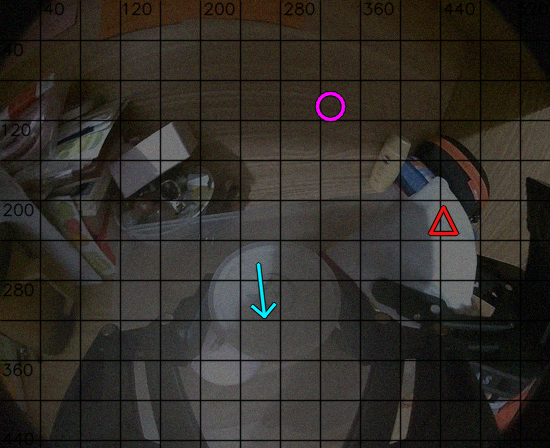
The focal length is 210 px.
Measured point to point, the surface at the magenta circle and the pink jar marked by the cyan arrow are 9.5 in apart.
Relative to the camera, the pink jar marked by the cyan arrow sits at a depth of 3.4 in.
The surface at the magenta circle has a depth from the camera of 8.9 in.
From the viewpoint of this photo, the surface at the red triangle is 4.0 in away.
